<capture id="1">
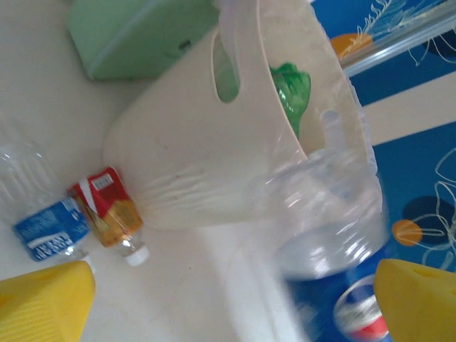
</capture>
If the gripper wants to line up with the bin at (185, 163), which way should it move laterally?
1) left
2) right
1
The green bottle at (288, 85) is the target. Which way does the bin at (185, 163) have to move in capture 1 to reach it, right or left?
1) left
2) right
2
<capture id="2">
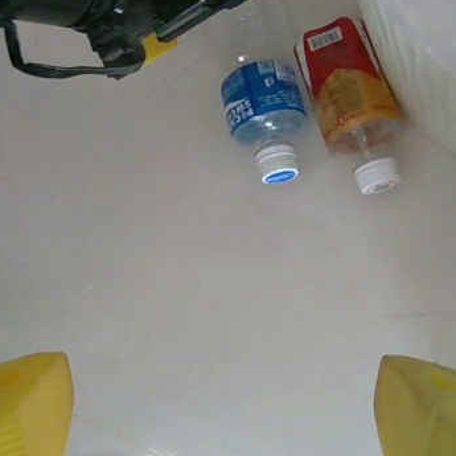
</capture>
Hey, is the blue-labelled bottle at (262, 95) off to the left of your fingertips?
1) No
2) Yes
1
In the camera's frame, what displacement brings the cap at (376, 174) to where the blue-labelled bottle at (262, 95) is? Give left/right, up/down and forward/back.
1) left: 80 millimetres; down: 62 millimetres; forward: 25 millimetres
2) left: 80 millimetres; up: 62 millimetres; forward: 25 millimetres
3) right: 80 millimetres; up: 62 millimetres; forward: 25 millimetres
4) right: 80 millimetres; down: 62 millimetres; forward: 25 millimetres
2
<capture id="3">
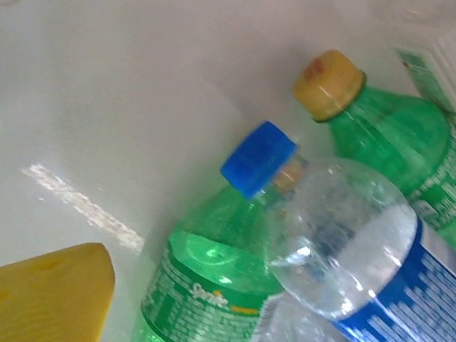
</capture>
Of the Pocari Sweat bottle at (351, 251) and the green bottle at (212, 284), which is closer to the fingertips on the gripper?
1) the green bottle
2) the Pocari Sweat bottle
2
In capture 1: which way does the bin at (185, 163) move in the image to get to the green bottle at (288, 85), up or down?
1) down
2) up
2
